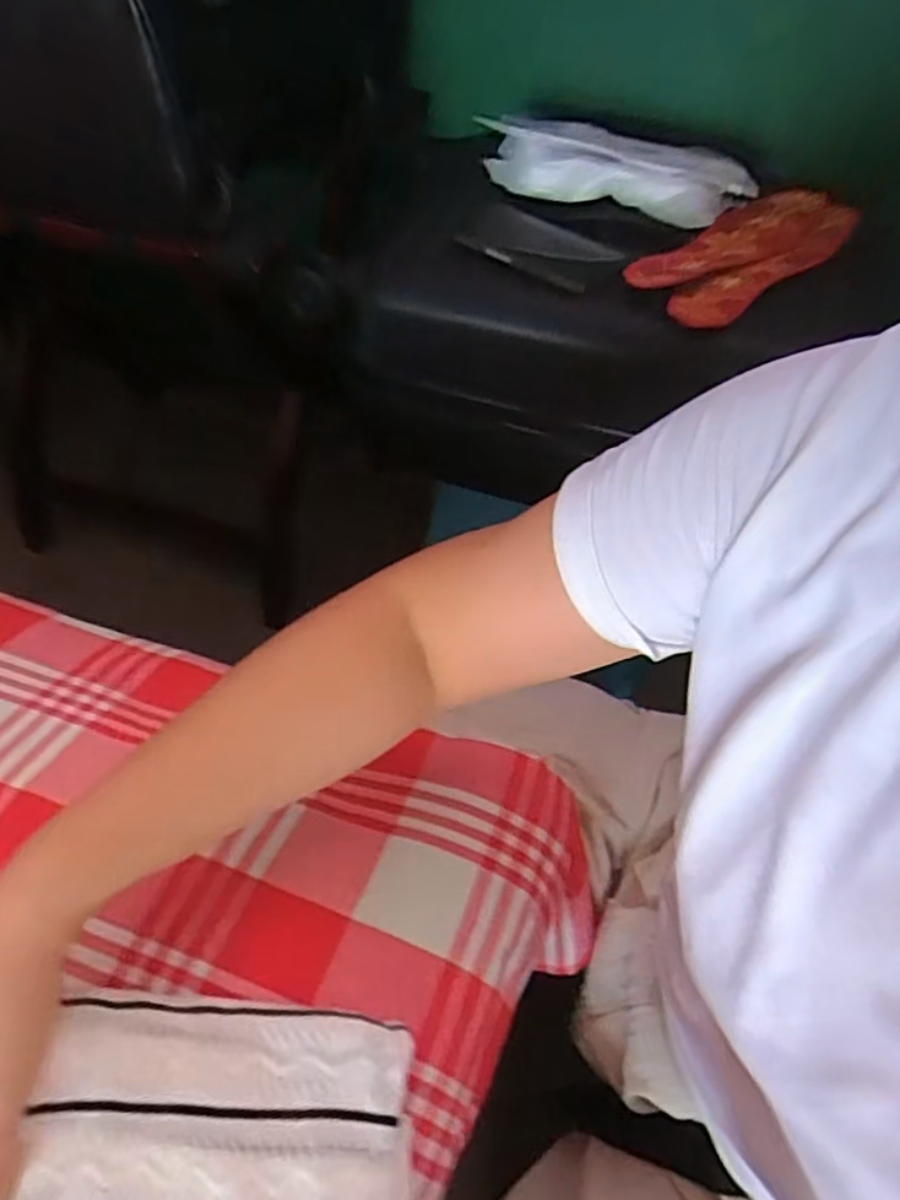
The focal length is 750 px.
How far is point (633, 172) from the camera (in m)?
0.712
